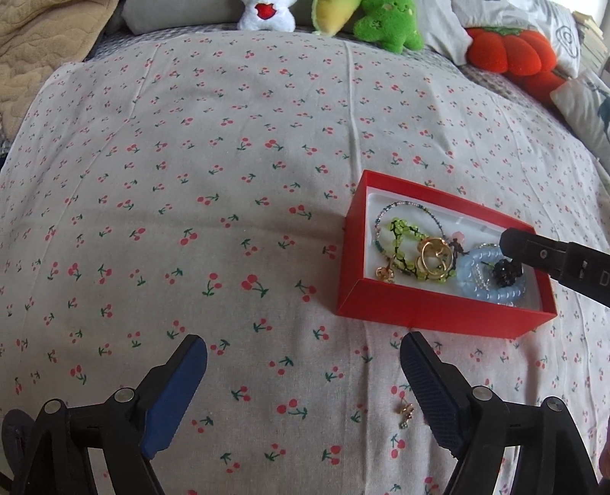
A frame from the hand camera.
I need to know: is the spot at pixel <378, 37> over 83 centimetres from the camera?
nope
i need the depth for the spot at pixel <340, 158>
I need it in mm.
roughly 270 millimetres
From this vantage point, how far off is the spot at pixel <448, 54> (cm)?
roughly 55.7 centimetres
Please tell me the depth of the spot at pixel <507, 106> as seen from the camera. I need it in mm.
roughly 389 millimetres
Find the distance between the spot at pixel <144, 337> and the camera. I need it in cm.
roughly 16.3 centimetres
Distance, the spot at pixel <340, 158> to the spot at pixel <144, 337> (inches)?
roughly 9.3 inches
